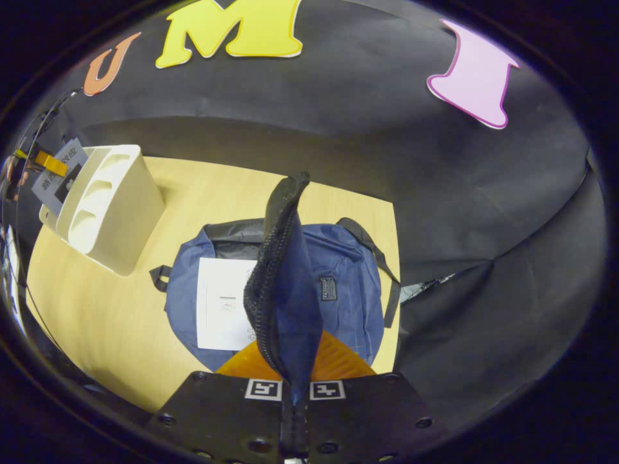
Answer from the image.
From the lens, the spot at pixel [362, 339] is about 33.1 centimetres away.
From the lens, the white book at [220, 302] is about 31.2 centimetres away.
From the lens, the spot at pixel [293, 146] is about 45.2 centimetres away.
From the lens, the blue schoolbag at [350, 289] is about 38.9 centimetres away.
